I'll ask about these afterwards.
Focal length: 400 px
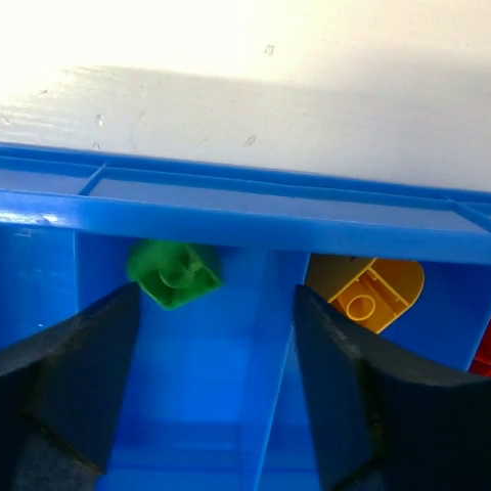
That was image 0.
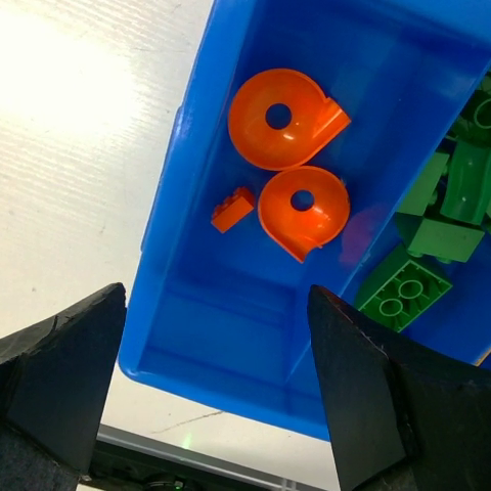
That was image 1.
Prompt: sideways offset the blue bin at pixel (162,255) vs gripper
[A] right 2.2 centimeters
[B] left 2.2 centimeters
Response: B

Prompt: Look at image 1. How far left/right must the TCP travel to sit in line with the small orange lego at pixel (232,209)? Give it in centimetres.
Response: right 0.7 centimeters

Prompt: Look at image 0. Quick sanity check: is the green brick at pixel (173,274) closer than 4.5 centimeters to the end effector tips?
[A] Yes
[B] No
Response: A

